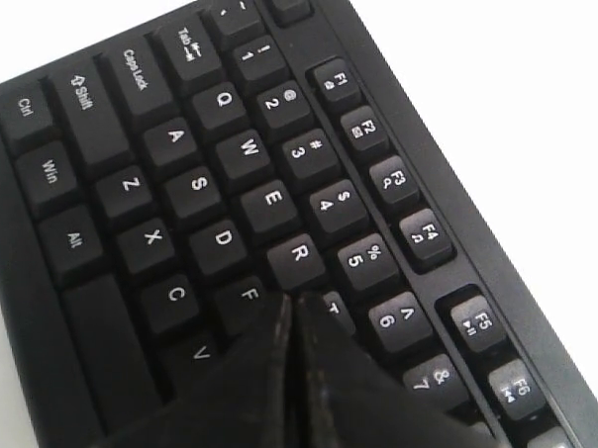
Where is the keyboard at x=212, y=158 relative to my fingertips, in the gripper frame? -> left: 24 millimeters, up: 37 millimeters, forward: 50 millimeters
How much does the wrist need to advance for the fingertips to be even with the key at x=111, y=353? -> 16 millimeters
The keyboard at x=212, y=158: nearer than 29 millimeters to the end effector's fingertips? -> no
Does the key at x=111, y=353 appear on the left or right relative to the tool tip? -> left
